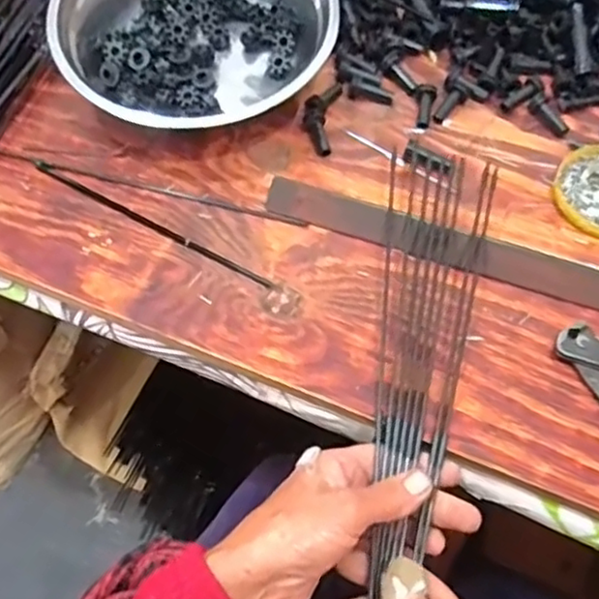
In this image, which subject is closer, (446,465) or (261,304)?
(446,465)

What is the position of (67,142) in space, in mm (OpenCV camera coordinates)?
(-195, -131, 561)

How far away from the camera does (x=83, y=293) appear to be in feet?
1.562

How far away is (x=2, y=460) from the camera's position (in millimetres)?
1136

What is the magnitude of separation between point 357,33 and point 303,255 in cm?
24.3

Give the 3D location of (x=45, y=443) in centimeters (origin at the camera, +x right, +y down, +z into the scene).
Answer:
(-45.9, 26.1, 117.9)

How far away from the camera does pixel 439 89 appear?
0.572 metres

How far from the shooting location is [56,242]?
49.8 cm

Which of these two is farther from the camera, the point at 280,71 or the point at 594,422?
the point at 280,71

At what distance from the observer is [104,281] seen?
0.481 meters

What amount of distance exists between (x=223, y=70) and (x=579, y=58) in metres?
0.304

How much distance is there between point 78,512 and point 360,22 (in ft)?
3.016

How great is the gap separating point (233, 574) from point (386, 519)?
92 millimetres

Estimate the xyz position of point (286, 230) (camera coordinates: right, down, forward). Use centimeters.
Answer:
(-1.0, -5.2, 50.5)

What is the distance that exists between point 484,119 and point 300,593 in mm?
406

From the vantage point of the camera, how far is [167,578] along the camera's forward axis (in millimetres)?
342

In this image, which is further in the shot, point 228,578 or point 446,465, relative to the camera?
point 446,465

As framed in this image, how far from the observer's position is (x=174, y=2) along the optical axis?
599mm

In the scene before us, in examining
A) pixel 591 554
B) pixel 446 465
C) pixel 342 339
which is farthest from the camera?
pixel 591 554

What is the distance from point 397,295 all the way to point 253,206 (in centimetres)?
13.8

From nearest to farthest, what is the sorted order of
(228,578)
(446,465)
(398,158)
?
(228,578) < (446,465) < (398,158)

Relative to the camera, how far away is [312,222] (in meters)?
0.507

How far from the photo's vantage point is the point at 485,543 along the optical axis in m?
1.103
